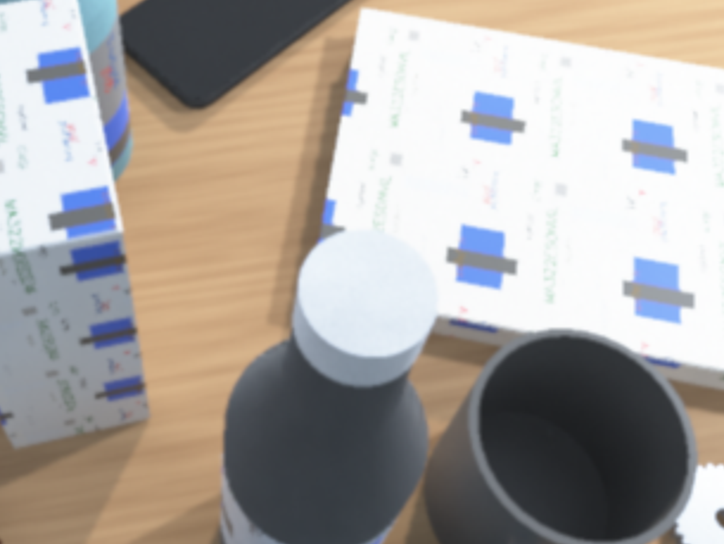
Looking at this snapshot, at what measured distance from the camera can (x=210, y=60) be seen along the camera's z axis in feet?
1.691

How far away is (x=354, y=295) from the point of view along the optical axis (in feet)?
0.709

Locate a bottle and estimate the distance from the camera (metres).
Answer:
(328, 426), 0.250 metres

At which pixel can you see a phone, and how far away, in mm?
[250, 1], 537 mm

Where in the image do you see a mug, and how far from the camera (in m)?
(561, 464), 0.447 m

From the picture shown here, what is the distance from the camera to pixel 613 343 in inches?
15.05

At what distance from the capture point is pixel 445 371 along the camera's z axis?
18.24 inches

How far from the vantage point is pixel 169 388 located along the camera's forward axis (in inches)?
17.39

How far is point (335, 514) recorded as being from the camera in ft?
0.916

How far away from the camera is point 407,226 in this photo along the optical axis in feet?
1.549

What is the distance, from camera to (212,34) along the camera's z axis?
523mm
